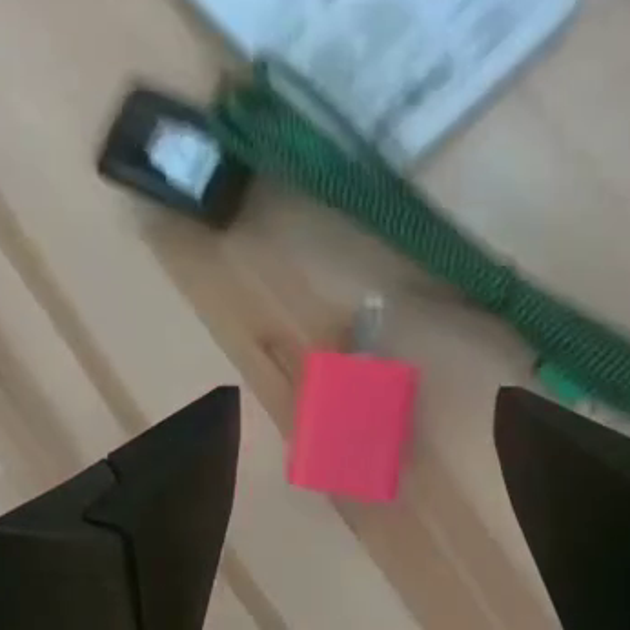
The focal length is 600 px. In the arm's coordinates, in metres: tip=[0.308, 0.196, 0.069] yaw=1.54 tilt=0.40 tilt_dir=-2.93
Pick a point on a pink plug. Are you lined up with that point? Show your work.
Pink plug: pixel (357, 392)
Spot straight below the gripper: (372, 378)
Error right in the picture: about -0.004 m
Error up in the picture: about -0.004 m
Picture right, in the arm's axes = (cos(yaw), sin(yaw)) = (cos(1.54), sin(1.54)) = (0.031, 1.000)
Picture up, in the arm's axes = (-sin(yaw), cos(yaw)) = (-1.000, 0.031)
Move = error right * picture right + error up * picture up = -0.004 * (0.031, 1.000) + (-0.004) * (-1.000, 0.031) = (0.004, -0.004) m
Target = tip + move = (0.308, 0.196) + (0.004, -0.004) = (0.312, 0.192) m
Length of the move = sqrt(0.004^2 + (-0.004)^2) = 0.006 m
Lined up (within 0.02 m)? 0.006 < 0.02, so yes
